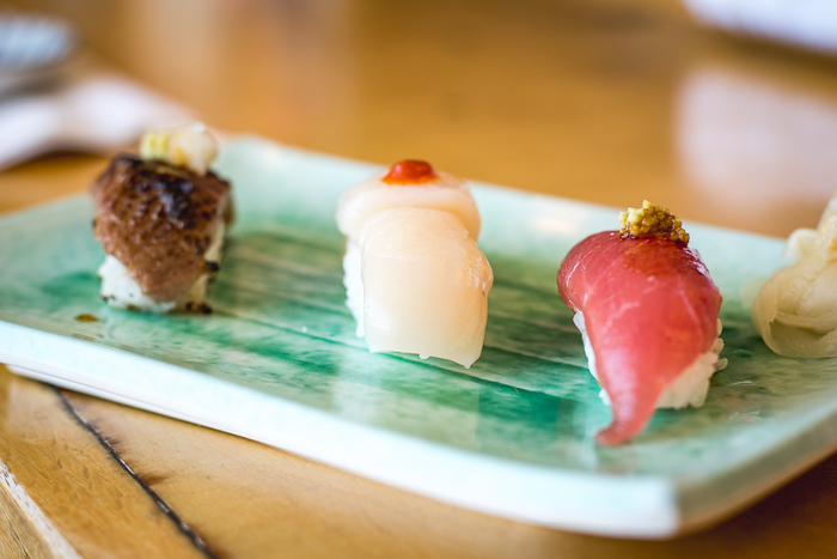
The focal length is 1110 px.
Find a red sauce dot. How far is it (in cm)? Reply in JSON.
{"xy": [410, 172], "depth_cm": 28.6}
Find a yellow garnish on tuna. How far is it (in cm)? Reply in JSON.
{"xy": [652, 224], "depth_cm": 25.2}
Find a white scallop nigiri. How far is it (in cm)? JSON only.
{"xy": [423, 285], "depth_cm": 25.1}
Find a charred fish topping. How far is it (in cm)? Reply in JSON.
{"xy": [159, 220], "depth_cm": 29.2}
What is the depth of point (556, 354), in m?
0.265
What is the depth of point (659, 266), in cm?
24.2
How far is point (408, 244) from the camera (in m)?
0.258
